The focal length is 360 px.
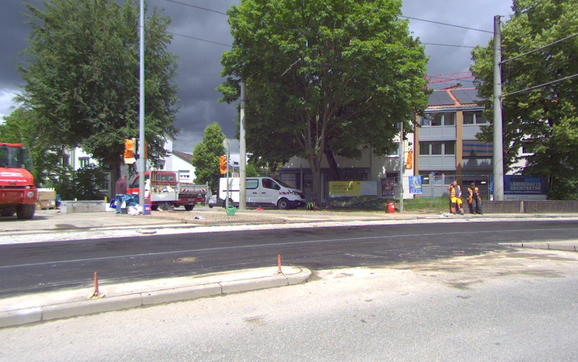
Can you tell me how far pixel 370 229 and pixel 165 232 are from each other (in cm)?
599

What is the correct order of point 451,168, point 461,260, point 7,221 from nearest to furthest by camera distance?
point 461,260 → point 7,221 → point 451,168

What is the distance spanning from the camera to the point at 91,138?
29896 mm

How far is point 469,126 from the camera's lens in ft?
108

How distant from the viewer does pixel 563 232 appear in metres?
11.1

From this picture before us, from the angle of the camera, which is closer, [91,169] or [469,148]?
[469,148]

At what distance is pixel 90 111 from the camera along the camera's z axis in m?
30.2

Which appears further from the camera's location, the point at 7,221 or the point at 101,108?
the point at 101,108

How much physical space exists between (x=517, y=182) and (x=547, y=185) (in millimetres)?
1640

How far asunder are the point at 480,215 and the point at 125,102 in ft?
94.8

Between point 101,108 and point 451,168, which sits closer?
point 101,108

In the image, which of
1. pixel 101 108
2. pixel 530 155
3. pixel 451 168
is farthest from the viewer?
pixel 451 168

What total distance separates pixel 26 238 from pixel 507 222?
1485cm

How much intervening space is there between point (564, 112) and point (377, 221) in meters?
16.3

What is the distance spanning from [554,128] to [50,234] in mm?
24422

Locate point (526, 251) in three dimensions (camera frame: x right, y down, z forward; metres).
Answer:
(5.06, 1.45, 7.95)

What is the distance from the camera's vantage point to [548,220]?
13851mm

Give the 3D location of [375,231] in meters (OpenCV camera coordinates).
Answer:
(2.48, 1.41, 10.56)

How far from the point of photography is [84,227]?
10.4 meters

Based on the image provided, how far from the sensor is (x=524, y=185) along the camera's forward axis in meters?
24.3

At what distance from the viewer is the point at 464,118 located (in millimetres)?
34587

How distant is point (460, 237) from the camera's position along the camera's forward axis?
32.0ft

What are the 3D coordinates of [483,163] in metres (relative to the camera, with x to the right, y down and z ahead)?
(17.09, -1.47, 32.66)
